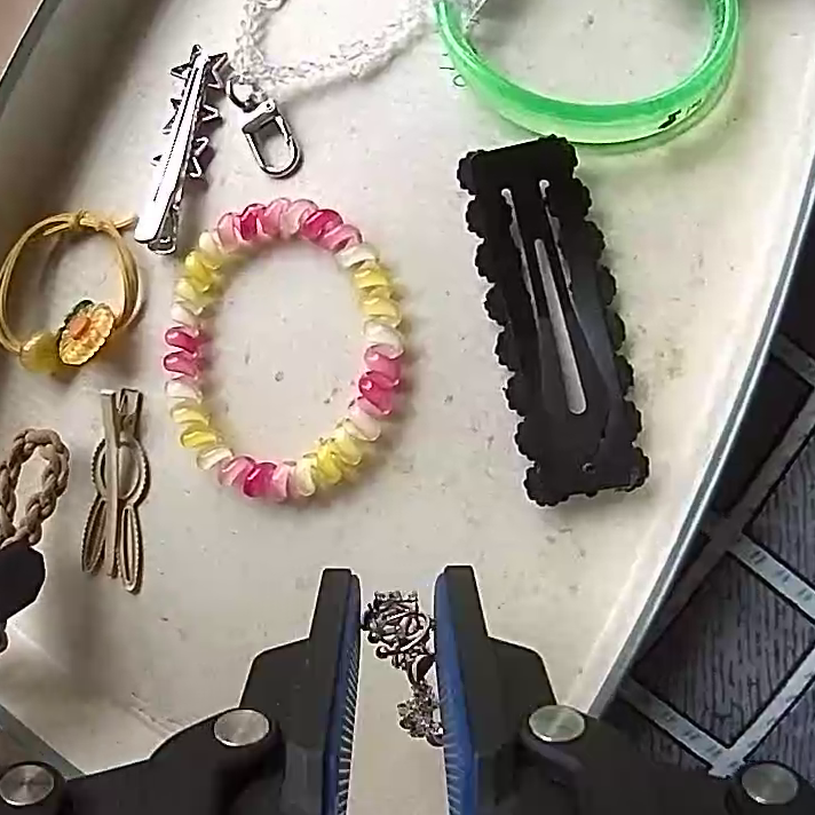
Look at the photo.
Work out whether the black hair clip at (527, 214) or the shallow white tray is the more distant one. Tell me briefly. The shallow white tray.
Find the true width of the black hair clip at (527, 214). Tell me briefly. Around 1.0 inches across.
